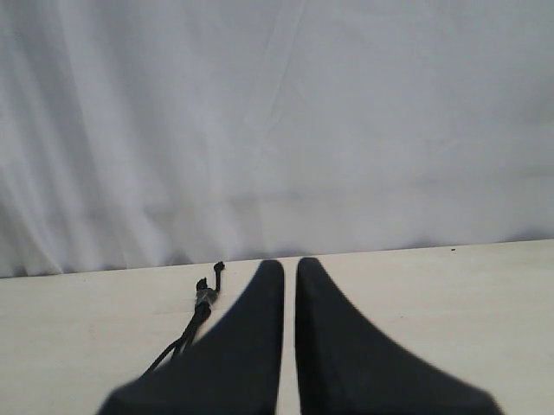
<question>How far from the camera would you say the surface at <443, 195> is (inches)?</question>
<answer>26.6</answer>
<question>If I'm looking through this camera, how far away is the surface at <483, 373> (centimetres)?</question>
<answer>46.4</answer>
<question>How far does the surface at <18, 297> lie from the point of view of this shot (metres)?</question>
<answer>0.740</answer>
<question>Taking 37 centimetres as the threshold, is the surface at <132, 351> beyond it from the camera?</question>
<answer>yes</answer>
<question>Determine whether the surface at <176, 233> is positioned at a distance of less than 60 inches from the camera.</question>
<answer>yes</answer>
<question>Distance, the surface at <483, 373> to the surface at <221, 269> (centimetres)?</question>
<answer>41.8</answer>
